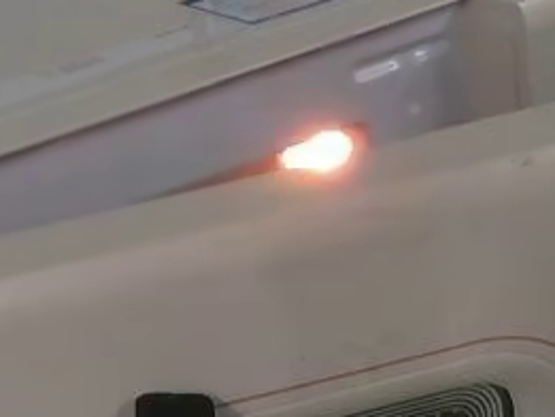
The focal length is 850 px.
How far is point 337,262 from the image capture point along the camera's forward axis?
17.7 cm

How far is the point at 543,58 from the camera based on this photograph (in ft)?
0.902

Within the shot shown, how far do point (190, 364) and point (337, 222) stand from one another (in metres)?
0.041

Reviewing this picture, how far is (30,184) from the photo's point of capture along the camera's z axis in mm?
218

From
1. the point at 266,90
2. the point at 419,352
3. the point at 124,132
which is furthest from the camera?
the point at 266,90

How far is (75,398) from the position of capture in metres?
0.172

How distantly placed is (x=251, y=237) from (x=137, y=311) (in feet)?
0.090

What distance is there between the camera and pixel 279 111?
25.2cm

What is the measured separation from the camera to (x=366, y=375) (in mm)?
184

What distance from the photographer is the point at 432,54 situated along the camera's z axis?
0.275m

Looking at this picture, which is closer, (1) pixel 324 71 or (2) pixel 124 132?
(2) pixel 124 132

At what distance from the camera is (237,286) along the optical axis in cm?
17.3

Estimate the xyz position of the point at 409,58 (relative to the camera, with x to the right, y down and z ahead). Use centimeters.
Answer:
(4.0, -4.7, 27.1)

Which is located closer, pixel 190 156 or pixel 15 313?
pixel 15 313

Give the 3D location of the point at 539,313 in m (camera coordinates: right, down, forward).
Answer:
(0.053, 0.021, 0.189)

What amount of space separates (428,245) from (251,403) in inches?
1.90

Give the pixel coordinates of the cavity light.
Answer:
(313, 154)
